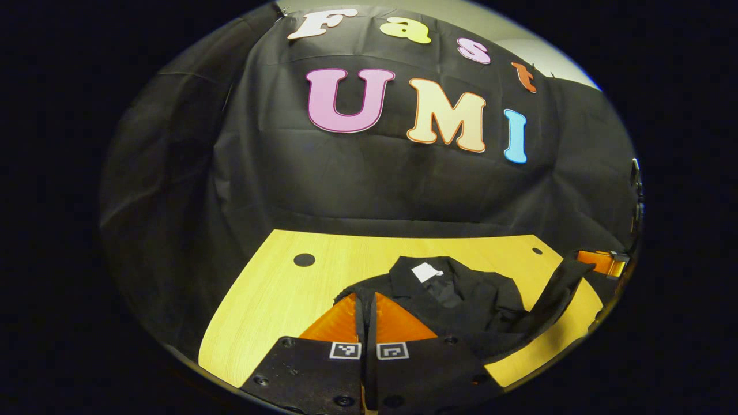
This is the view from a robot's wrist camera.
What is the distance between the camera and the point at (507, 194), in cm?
About 65.5 cm.
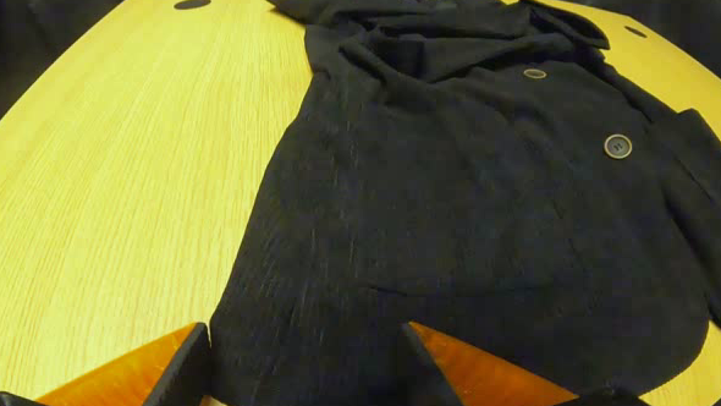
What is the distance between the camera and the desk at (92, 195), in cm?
About 18.0 cm.
